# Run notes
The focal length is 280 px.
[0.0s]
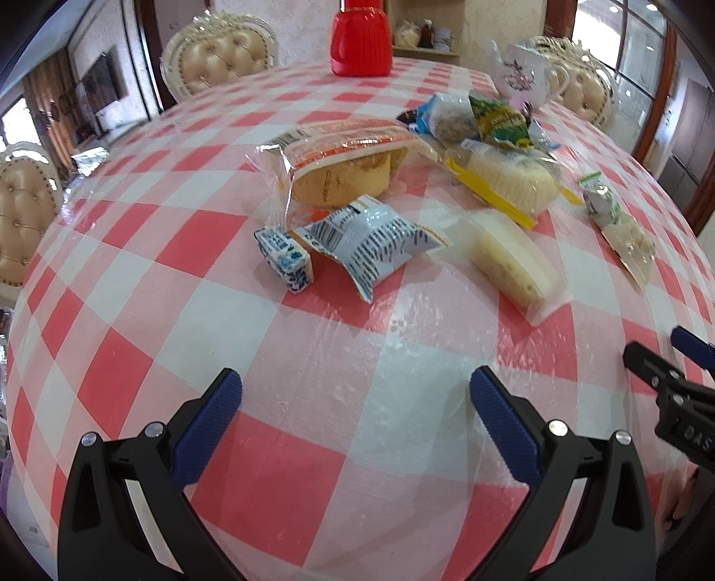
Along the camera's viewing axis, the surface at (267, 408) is 0.108 metres out.
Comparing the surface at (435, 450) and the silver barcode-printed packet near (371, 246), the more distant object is the silver barcode-printed packet near (371, 246).
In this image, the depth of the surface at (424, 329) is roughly 0.130 metres.
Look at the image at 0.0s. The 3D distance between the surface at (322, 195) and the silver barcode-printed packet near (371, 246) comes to 0.053 metres.
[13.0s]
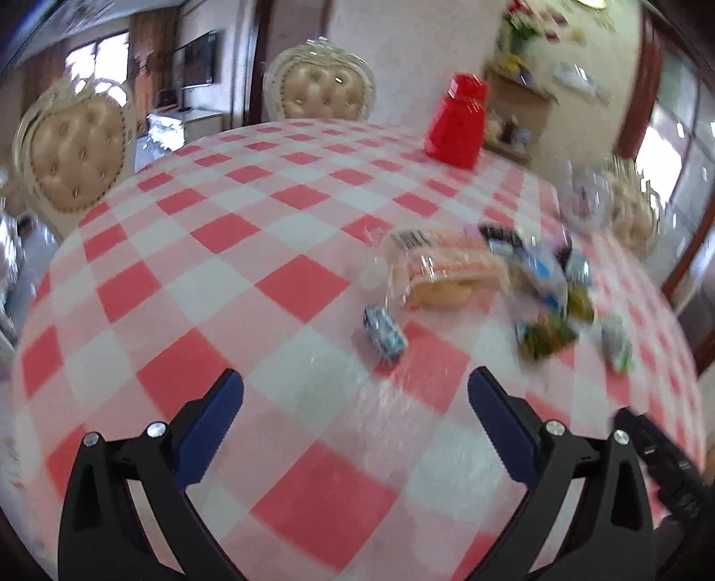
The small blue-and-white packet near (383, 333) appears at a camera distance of 0.170 metres.
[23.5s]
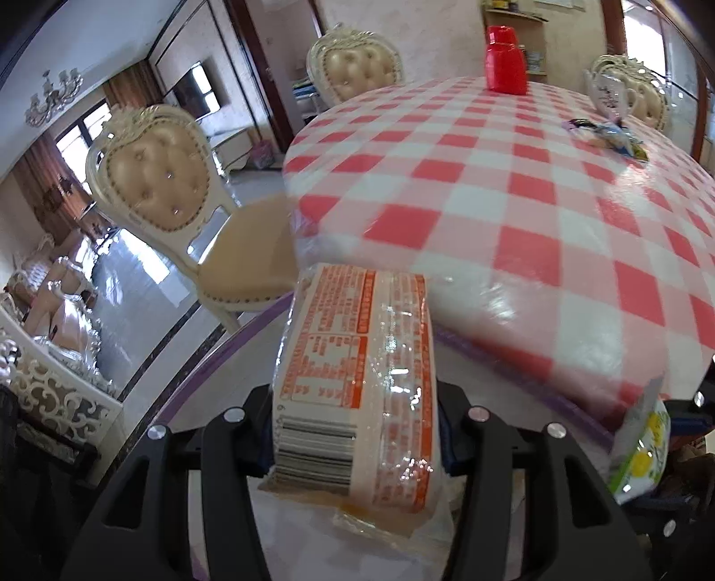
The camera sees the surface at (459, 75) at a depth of 1.079 metres.
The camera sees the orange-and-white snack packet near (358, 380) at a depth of 0.081 metres.
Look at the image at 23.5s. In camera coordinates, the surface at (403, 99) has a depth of 0.593 metres.
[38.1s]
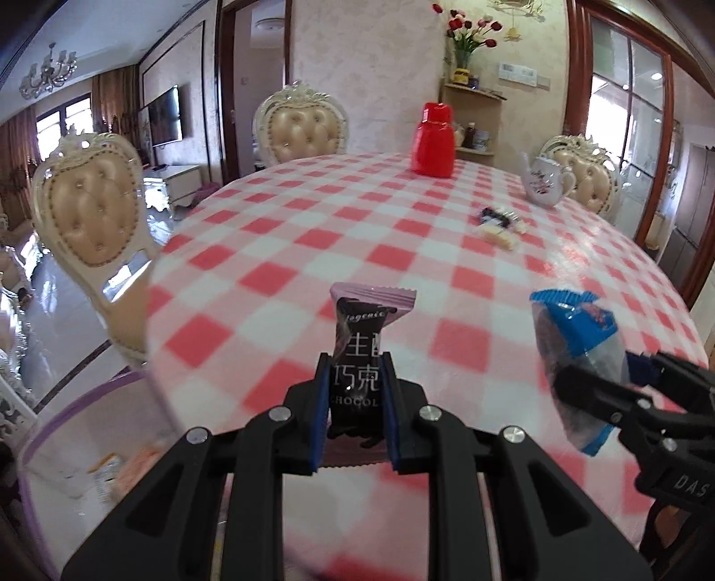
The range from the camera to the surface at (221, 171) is 2.355 metres.
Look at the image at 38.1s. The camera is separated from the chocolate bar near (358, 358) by 0.108 metres.
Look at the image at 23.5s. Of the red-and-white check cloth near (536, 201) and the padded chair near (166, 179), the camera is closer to the red-and-white check cloth.
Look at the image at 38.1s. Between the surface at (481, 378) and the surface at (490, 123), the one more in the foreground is the surface at (481, 378).
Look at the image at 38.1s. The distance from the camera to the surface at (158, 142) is 2.713 metres.
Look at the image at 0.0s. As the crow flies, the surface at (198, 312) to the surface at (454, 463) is 0.148 metres.
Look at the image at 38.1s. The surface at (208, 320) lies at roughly 0.253 metres from the camera.
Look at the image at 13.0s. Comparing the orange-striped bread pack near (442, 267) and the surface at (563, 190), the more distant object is the surface at (563, 190).
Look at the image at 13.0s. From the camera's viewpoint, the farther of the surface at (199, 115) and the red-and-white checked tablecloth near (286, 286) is the surface at (199, 115).
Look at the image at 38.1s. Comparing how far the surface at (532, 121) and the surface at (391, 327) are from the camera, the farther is the surface at (532, 121).
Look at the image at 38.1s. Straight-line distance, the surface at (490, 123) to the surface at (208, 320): 1.746 metres.
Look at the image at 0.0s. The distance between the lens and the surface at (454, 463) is 0.094 metres.
